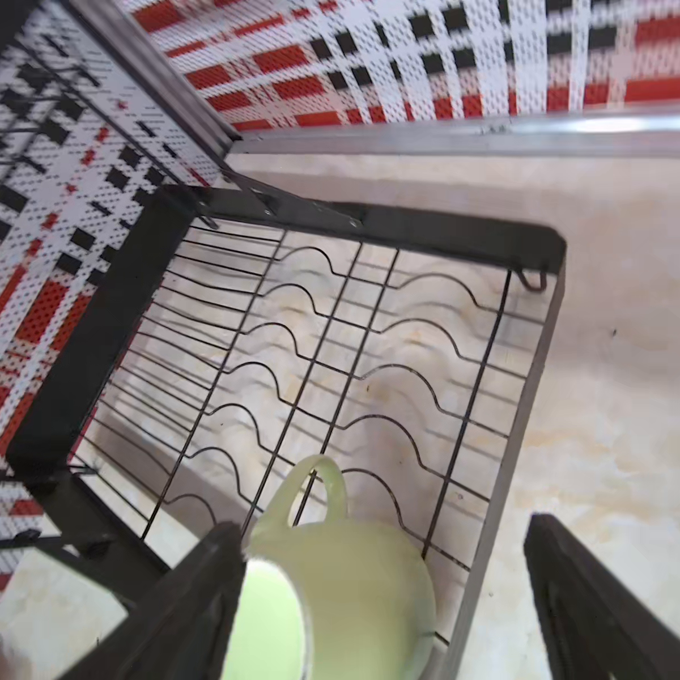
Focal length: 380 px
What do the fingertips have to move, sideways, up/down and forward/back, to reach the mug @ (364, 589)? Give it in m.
Left 0.008 meters, down 0.077 meters and forward 0.038 meters
